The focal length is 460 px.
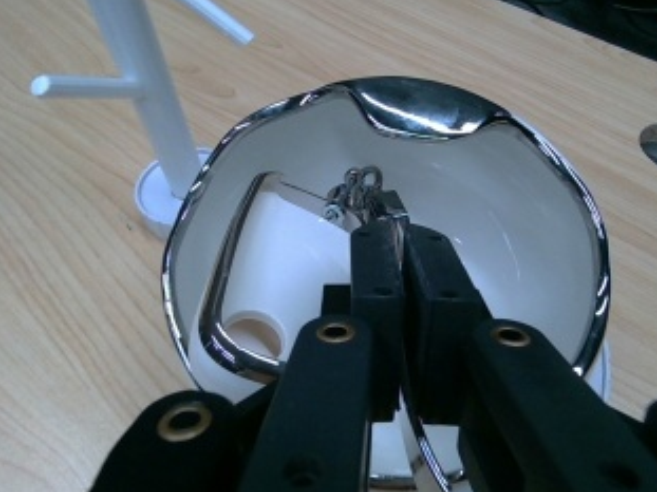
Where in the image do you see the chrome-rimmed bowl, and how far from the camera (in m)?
[548, 216], 0.138 m

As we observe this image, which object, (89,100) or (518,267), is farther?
(89,100)

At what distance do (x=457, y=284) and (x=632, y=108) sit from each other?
0.305m

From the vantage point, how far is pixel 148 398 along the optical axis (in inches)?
8.12

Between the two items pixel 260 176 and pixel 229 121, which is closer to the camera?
pixel 260 176

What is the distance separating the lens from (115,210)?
26.9 centimetres

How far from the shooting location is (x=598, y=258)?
12.3cm

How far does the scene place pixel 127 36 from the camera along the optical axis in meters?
0.180

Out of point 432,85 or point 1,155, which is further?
point 1,155

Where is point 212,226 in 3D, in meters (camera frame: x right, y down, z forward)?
(-0.038, -0.006, 0.153)

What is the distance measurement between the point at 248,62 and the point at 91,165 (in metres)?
0.135

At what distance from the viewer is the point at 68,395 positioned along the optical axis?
0.686 feet

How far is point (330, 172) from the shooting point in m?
0.157

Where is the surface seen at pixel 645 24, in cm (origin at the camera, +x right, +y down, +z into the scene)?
(103.5, -72.6, 142.5)

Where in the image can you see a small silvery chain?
(362,188)

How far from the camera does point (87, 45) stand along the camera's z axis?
14.39 inches

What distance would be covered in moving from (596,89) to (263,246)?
11.67 inches

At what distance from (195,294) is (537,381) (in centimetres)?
9.8

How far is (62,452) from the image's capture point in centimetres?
19.6
